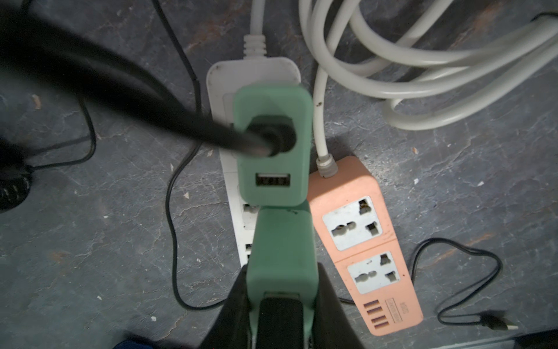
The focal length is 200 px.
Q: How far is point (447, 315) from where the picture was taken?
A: Maybe 21.8cm.
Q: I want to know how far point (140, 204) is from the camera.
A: About 16.2cm.
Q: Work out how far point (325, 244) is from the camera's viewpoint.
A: Around 14.0cm.
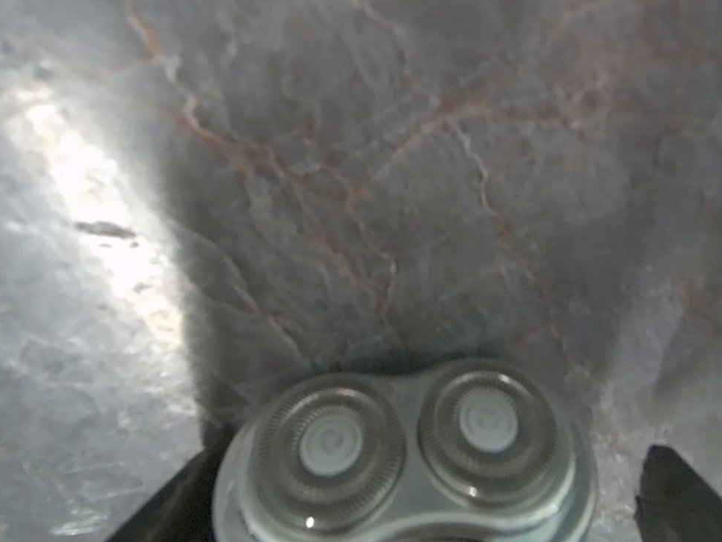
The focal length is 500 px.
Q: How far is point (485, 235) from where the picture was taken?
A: Maybe 7.5cm.
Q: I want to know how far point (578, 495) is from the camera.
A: About 7.4cm.
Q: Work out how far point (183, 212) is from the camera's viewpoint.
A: Around 7.1cm.
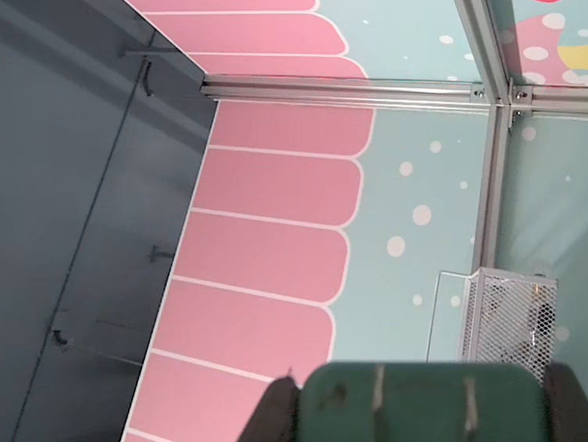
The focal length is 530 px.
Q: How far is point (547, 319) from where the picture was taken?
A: Maybe 51.9cm.
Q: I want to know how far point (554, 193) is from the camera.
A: About 67.8cm.
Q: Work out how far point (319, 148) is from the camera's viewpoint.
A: Around 87.3cm.
